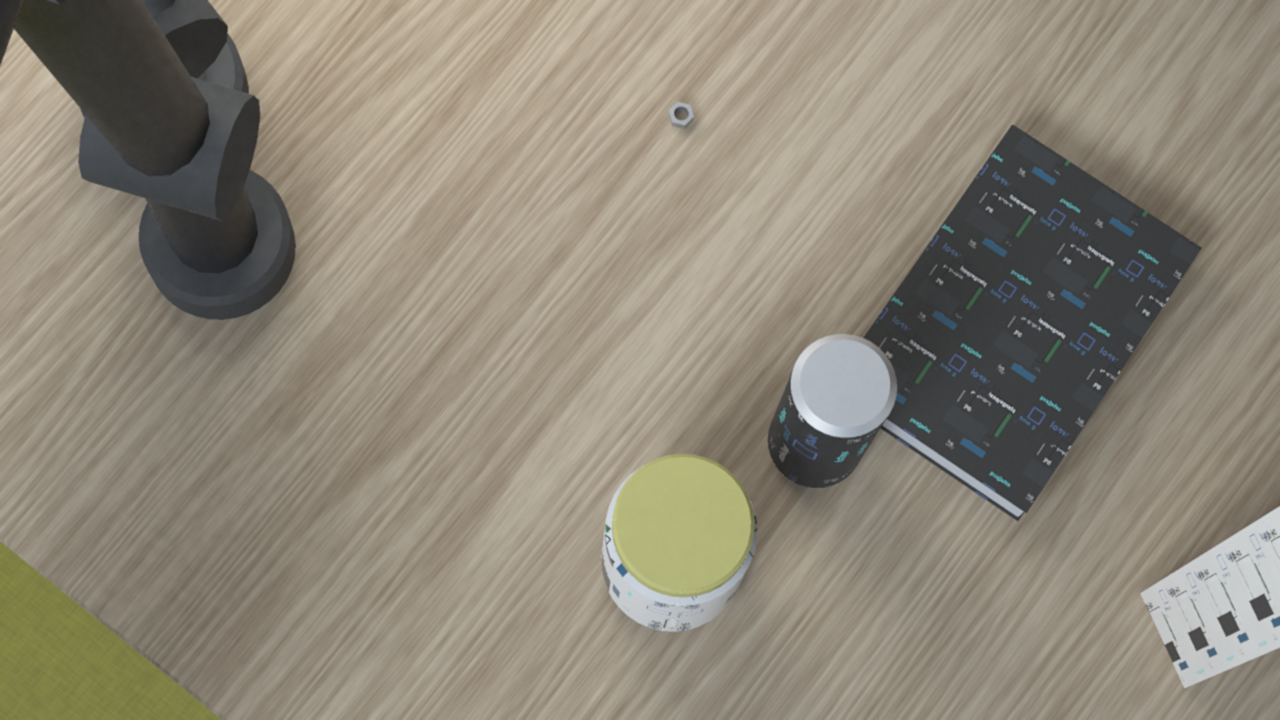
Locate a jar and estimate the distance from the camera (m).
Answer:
(677, 542), 1.117 m

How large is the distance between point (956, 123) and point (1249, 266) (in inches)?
7.29

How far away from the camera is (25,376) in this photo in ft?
4.087

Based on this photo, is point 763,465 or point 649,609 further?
point 763,465

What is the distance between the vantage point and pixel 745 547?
3.668ft

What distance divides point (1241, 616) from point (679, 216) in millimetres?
386

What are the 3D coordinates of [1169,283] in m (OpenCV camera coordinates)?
(0.295, -0.043, 1.260)

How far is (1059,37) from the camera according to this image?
132.2 cm

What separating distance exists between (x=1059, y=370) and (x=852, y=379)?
17.3cm

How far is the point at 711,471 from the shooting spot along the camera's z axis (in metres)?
1.127

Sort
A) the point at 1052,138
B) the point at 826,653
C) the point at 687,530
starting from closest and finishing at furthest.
the point at 687,530, the point at 826,653, the point at 1052,138

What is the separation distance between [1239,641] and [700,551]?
26.9 centimetres

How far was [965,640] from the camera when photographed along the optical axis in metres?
1.228

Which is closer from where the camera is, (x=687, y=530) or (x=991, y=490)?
(x=687, y=530)

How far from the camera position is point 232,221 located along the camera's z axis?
1173 mm

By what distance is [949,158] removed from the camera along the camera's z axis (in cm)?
130.0

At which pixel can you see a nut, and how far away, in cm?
(681, 108), 129.7 cm

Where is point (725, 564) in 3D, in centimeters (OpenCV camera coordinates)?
(4.2, 10.1, 111.5)

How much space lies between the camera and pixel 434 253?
1273mm
